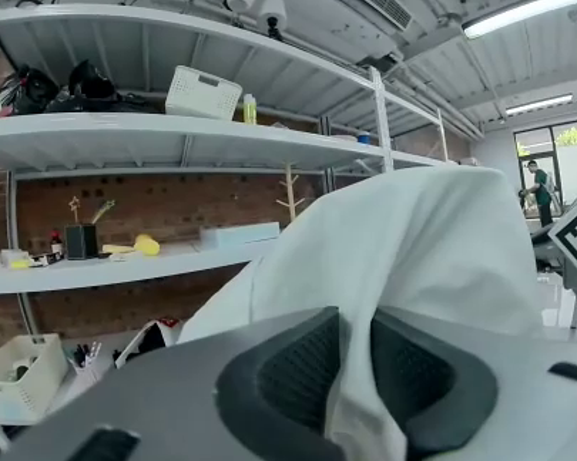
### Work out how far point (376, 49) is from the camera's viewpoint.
About 1.39 m.

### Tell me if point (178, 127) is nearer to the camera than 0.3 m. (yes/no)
no

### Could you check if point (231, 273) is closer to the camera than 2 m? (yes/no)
yes

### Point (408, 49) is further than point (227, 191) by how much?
Point (408, 49) is 0.24 m farther back.

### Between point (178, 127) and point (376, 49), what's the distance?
roughly 1.84 m

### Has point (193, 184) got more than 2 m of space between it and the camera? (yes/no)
no

